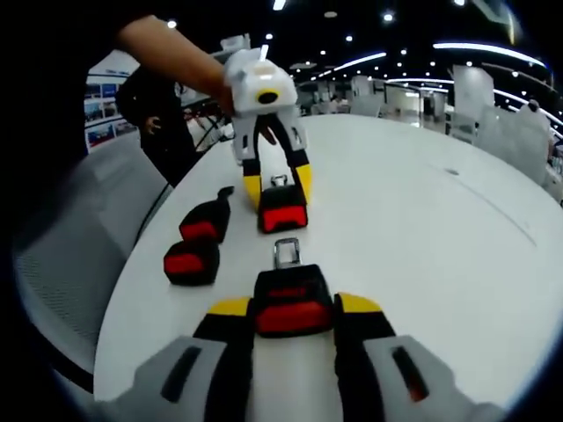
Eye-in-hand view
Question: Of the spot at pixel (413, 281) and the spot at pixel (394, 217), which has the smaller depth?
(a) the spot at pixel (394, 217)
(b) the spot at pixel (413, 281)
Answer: (b)

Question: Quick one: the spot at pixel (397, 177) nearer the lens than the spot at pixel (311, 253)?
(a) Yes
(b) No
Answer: (b)

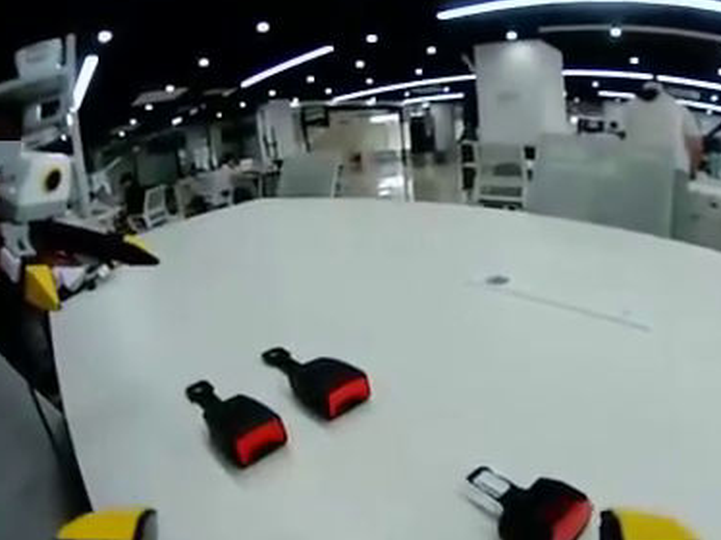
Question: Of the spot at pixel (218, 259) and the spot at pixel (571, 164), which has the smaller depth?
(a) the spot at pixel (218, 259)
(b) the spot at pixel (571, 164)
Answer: (a)

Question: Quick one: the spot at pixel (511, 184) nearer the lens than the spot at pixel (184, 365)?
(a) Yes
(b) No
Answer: (b)

